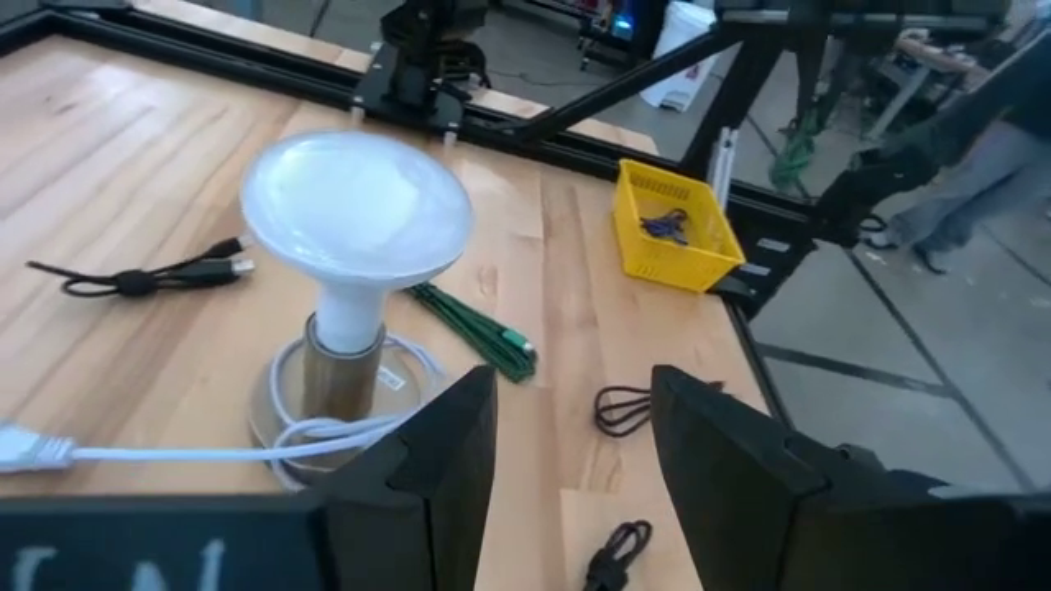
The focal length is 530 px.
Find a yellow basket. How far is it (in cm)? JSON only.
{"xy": [654, 191], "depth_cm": 62.2}
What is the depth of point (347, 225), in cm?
20.7
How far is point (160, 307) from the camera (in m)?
0.348
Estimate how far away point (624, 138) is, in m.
0.790
